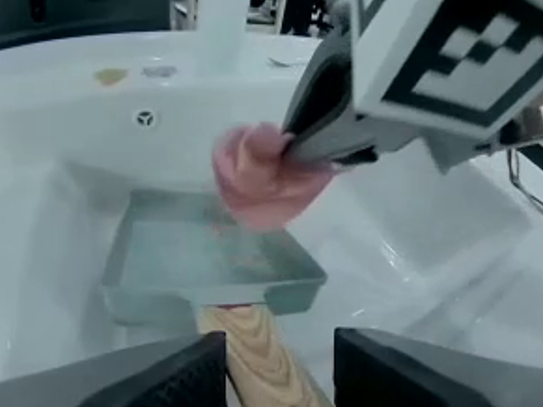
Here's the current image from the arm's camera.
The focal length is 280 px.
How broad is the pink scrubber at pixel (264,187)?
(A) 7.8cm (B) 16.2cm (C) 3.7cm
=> (A)
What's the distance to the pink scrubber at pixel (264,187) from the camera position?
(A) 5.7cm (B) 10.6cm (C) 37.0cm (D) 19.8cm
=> (D)
